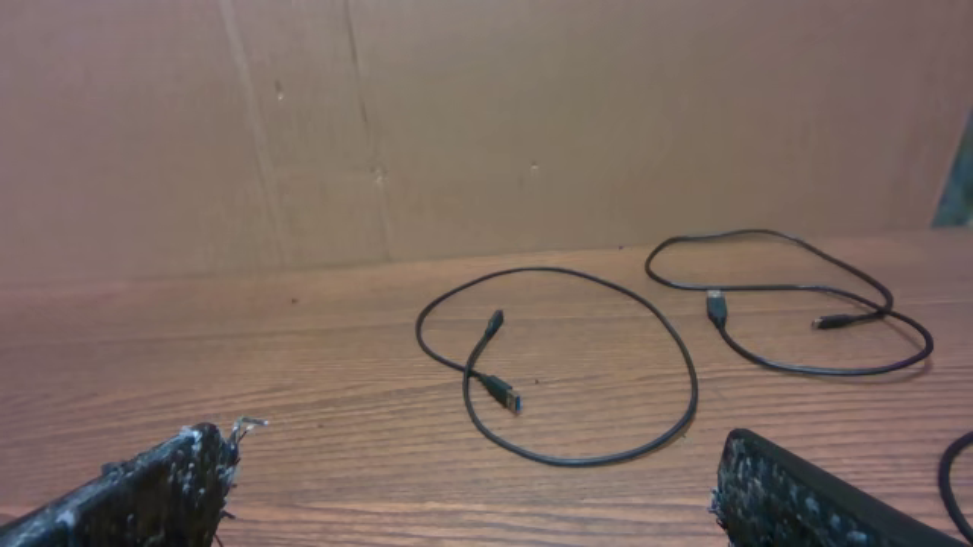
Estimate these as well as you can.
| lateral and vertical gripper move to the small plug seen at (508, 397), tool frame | right by 1.8 centimetres and down by 17.2 centimetres |
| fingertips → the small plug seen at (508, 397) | 28.9 centimetres |
